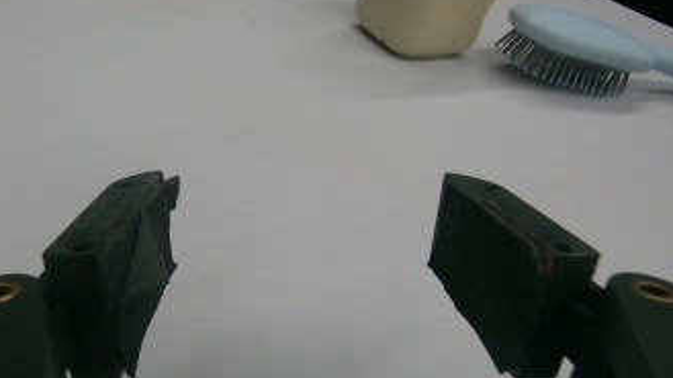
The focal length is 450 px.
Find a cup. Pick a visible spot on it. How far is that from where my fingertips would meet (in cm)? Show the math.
Where the fingertips would meet: at (300, 214), depth ≈ 10.8 cm
Cup: at (426, 19), depth ≈ 31.2 cm
Ahead = object depth − fingertip depth = 31.2 − 10.8 = 20.4 cm
Right of the fingertips ≈ 9.8 cm
Down from the fingertips ≈ -14.7 cm
Total distance = √(ahead² + right² + down²) = √(20.4² + 9.8² + (-14.7)²) = 27.0 cm
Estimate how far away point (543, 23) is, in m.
0.313
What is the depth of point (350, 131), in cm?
25.3
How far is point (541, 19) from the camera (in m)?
0.317
